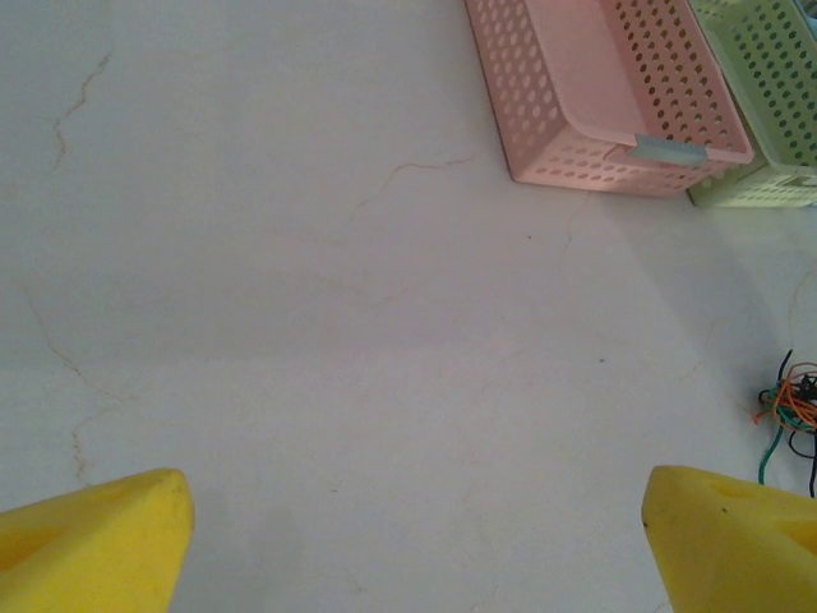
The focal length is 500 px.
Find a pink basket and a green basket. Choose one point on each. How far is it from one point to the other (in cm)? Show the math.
Pink basket: at (610, 98), depth: about 51.6 cm
Green basket: at (761, 38), depth: about 61.8 cm
Offset in the image plane: about 25.8 cm
Depth offset = 61.8 - 51.6 = 10.2 cm
Straight-line distance = sqrt(offset in the image plane^2 + depth offset^2) = sqrt(25.8^2 + 10.2^2) = 27.7 cm
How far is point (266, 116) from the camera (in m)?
0.357
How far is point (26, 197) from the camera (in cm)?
28.0
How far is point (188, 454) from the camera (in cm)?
26.5
